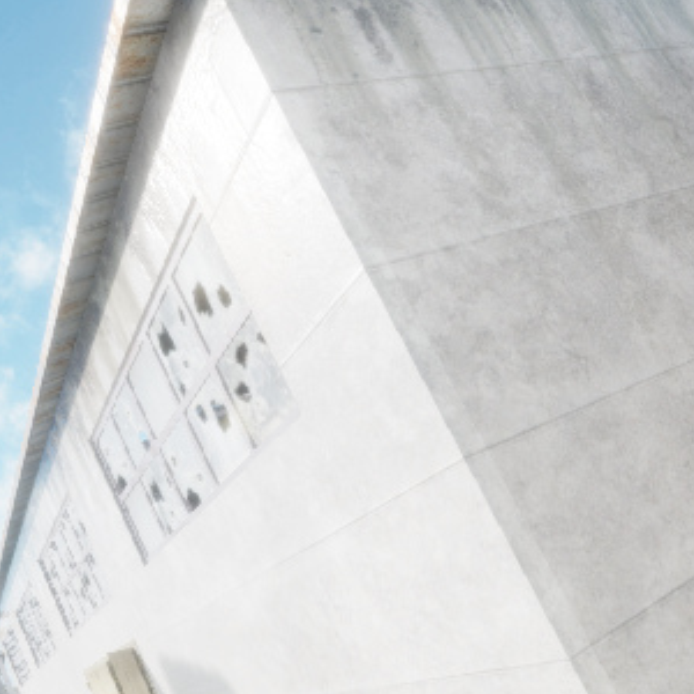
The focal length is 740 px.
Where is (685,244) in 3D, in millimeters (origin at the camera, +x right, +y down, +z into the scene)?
(2688, -739, 6774)

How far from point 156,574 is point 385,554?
5.53 m

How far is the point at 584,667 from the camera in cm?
432

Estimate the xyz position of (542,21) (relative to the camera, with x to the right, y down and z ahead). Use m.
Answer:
(1.57, -2.64, 7.28)

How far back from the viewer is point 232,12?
5.54 m

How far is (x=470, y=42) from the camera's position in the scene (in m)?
6.66

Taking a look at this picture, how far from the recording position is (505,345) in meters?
5.27

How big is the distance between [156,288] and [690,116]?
5142 mm

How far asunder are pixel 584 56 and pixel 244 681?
720cm

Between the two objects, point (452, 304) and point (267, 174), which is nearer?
point (452, 304)

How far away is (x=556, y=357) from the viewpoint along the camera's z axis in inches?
214

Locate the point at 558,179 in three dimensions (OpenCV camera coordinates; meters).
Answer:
(1.57, -1.20, 6.38)

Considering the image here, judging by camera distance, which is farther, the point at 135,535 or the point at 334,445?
the point at 135,535

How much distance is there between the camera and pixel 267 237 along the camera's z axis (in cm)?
578

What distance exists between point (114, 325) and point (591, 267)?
523 cm

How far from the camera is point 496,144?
6.22 metres

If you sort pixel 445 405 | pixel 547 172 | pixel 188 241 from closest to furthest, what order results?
pixel 445 405 < pixel 547 172 < pixel 188 241

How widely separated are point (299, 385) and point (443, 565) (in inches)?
71.0

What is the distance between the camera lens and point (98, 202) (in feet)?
24.8

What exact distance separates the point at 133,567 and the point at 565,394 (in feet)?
25.3

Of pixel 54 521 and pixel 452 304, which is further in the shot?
pixel 54 521

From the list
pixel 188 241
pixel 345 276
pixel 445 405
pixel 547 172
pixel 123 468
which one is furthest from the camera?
pixel 123 468

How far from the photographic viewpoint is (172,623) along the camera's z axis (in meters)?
9.84
